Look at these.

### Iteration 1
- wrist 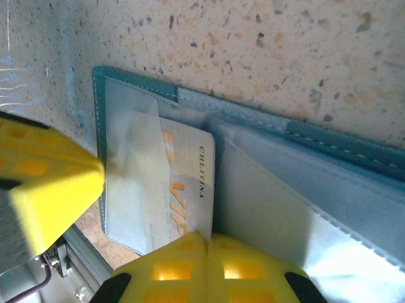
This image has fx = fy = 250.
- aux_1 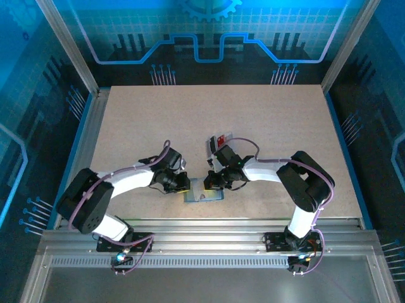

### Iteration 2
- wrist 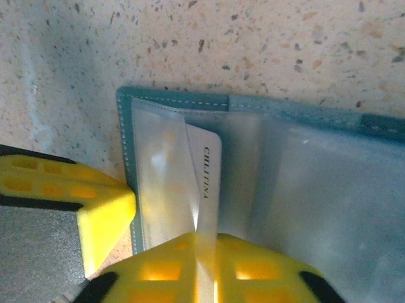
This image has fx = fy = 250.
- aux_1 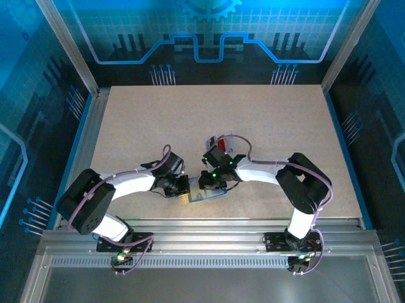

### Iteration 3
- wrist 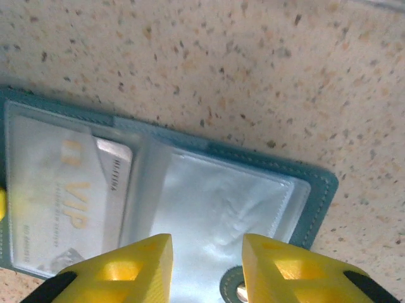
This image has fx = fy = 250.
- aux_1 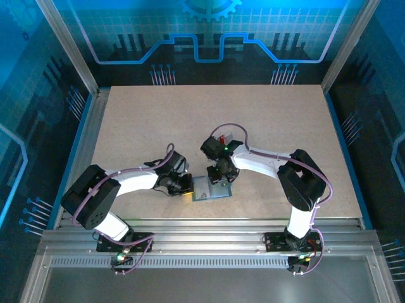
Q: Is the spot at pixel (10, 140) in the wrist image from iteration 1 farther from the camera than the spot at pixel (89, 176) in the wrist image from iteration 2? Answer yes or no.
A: No
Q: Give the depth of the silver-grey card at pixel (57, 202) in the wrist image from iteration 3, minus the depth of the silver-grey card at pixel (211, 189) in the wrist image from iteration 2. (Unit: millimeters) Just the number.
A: 41
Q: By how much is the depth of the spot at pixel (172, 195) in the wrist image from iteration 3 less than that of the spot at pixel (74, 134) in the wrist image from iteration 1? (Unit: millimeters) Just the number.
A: 52
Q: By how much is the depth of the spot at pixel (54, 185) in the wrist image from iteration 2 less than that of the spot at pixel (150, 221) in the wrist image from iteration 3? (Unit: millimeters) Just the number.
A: 21
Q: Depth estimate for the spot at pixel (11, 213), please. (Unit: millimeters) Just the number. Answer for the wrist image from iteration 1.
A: 88
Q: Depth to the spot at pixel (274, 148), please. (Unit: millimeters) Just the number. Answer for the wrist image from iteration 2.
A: 79
